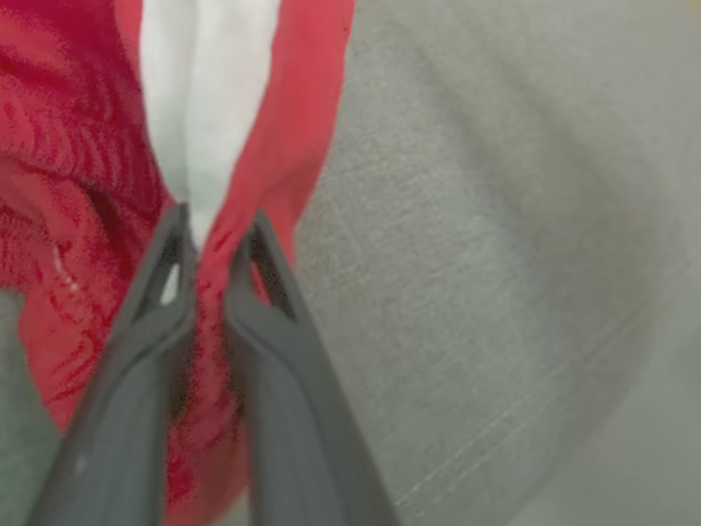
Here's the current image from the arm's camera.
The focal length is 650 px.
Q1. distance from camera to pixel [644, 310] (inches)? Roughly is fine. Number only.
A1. 12

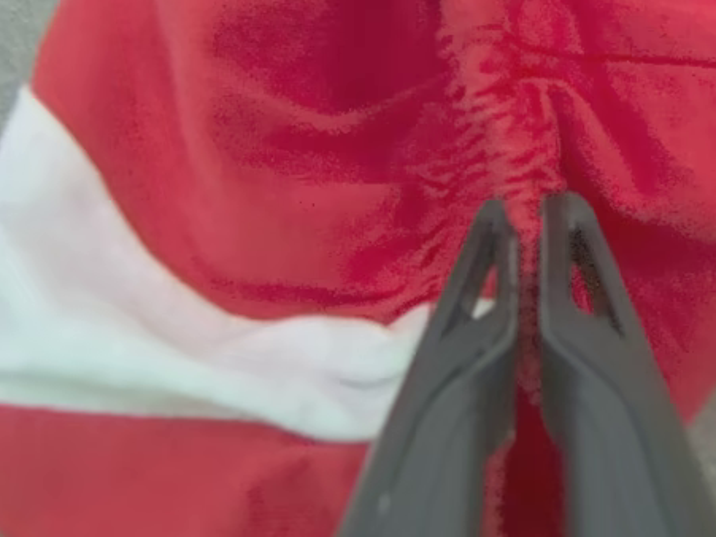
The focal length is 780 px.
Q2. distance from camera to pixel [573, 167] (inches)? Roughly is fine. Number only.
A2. 4

